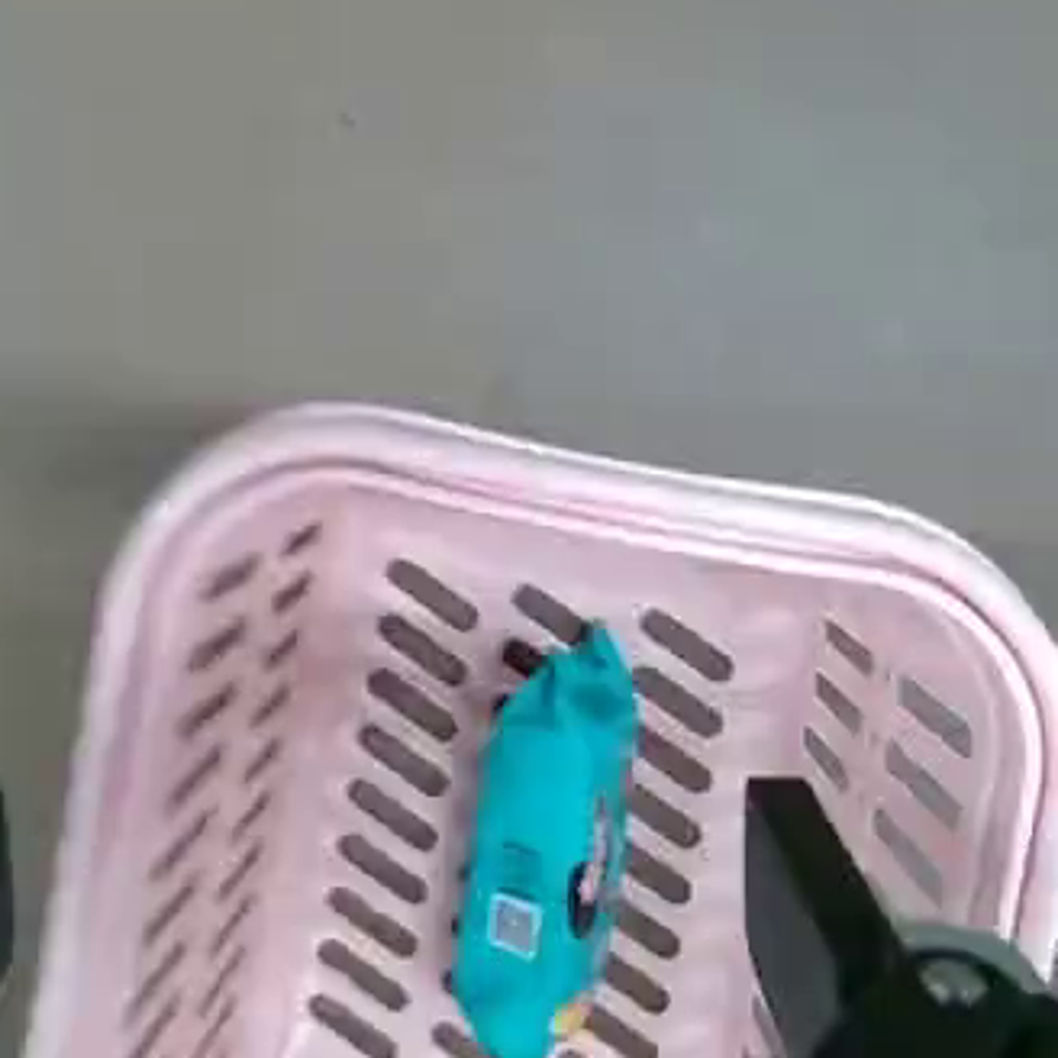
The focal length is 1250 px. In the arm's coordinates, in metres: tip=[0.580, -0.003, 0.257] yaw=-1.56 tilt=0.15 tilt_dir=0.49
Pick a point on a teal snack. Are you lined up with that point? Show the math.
Teal snack: pixel (537, 856)
Going straight down, the gripper lands at: (485, 532)
Error right in the image ≈ 0.016 m
Error up in the image ≈ -0.085 m
Image right, in the arm's axes = (cos(yaw), sin(yaw)) = (cos(-1.56), sin(-1.56)) = (0.011, -1.000)
Image up, in the arm's axes = (-sin(yaw), cos(yaw)) = (1.000, 0.011)
Move = error right · image right + error up · image up = 0.016 · (0.011, -1.000) + (-0.085) · (1.000, 0.011) = (-0.085, -0.017) m
New position = tip + move = (0.580, -0.003) + (-0.085, -0.017) = (0.495, -0.020) m
Length of the move = √((-0.085)² + (-0.017)²) = 0.087 m
Lined up (within 0.02 m)? 0.087 ≥ 0.02, so no
